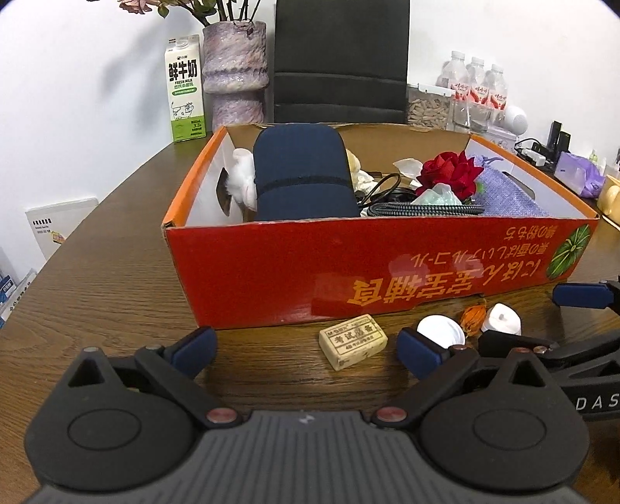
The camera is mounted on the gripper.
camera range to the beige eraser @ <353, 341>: 14.5 centimeters
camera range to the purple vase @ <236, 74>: 44.5 centimeters
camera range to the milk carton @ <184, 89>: 47.4 centimeters
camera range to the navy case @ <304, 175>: 19.4 centimeters
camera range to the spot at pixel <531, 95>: 53.1 centimeters
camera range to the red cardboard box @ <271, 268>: 13.4 centimeters
